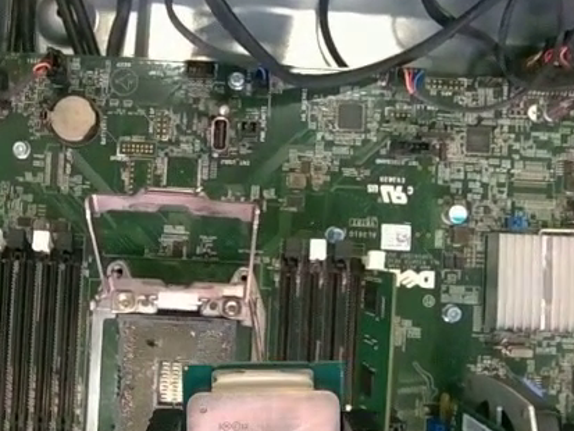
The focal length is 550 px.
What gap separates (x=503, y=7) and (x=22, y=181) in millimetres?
230

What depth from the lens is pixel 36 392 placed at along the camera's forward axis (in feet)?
0.750

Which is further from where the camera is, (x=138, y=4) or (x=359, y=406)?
(x=138, y=4)

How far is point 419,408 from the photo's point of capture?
24.9 centimetres

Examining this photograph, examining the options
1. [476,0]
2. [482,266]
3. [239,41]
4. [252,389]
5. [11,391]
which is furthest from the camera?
[476,0]

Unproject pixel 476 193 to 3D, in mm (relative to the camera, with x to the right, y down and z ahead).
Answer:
(84, -10, 256)

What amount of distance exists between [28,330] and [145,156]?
9.2 centimetres

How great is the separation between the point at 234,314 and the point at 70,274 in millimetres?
74

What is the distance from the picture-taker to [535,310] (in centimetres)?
24.4

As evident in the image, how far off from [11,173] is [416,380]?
201 millimetres

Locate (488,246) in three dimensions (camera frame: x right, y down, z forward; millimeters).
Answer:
(88, 14, 252)

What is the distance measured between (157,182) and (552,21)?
0.200 m

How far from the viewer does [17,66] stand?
0.235m

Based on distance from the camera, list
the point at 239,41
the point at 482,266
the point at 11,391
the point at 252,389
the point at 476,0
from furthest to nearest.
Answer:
the point at 476,0 > the point at 482,266 > the point at 11,391 > the point at 239,41 > the point at 252,389

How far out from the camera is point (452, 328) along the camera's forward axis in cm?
25.2

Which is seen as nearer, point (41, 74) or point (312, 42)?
point (41, 74)

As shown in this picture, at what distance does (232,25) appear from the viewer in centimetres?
19.9

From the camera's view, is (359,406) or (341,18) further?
(341,18)

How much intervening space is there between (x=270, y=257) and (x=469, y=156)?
0.329 feet

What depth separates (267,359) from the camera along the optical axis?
24.0 cm

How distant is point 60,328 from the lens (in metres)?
0.232

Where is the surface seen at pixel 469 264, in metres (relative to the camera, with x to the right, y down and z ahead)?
(0.080, 0.022, 0.253)

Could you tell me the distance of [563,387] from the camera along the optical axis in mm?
256
